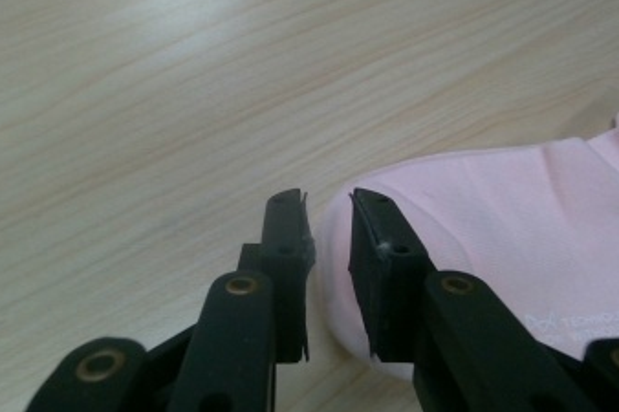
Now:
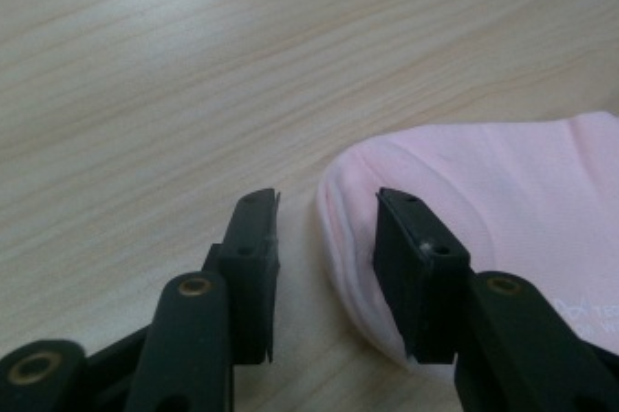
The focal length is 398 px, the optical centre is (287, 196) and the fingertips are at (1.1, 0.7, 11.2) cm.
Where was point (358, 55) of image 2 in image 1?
[384, 89]
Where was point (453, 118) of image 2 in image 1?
[466, 145]
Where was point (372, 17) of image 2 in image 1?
[396, 54]
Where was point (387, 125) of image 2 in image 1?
[411, 152]
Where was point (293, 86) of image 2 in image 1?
[328, 119]
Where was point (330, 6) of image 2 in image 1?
[358, 45]
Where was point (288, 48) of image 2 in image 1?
[322, 85]
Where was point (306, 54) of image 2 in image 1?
[339, 89]
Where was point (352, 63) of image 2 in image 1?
[380, 96]
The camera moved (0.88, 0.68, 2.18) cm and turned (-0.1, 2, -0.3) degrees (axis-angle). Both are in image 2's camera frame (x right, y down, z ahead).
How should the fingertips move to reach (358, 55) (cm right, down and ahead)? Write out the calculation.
In image 1: (384, 89)
Lens distortion: small
Without the rotation = (384, 89) rotated by (0.1, -2, 0.3) degrees = (370, 90)
Shift in y = 90 - 55 = 35 px
Pixels from centre = 90 - 196 = -106 px
Depth = (focal length × move down - pixels from centre × move ahead) / shift = (398 × 0.68 - (-106) × 2.18) / 35 = (270.64 - (-231.08)) / 35 = 501.72 / 35 = 14.3 cm
Right of the camera = (x - centre x) × depth / focal length = (358 - 287) × 14.3 / 398 = 2.6 cm
Down from the camera = (y - centre y) × depth / focal length = (55 - 196) × 14.3 / 398 = -5.1 cm
Offset = (right, down, depth) - fingertips = (2.6, -5.1, 14.3) - (1.1, 0.7, 11.2) = (1.5, -5.8, 3.1) cm
Between the fingers? no
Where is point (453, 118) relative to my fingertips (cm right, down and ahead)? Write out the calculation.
In image 1: (466, 145)
Lens distortion: small
Without the rotation = (466, 145) rotated by (0.1, -2, 0.3) degrees = (450, 146)
Shift in y = 146 - 118 = 28 px
Pixels from centre = 146 - 196 = -50 px
Depth = (focal length × move down - pixels from centre × move ahead) / shift = (398 × 0.68 - (-50) × 2.18) / 28 = (270.64 - (-109)) / 28 = 379.64 / 28 = 13.6 cm
Right of the camera = (x - centre x) × depth / focal length = (453 - 287) × 13.6 / 398 = 5.7 cm
Down from the camera = (y - centre y) × depth / focal length = (118 - 196) × 13.6 / 398 = -2.7 cm
Offset = (right, down, depth) - fingertips = (5.7, -2.7, 13.6) - (1.1, 0.7, 11.2) = (4.6, -3.4, 2.4) cm
Between the fingers? no
